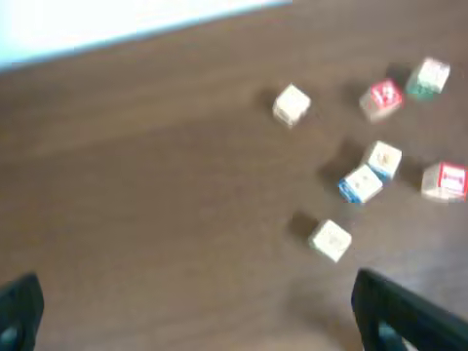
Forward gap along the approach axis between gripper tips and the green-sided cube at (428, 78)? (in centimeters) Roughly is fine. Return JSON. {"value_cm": 32}
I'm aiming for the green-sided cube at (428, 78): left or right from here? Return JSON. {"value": "right"}
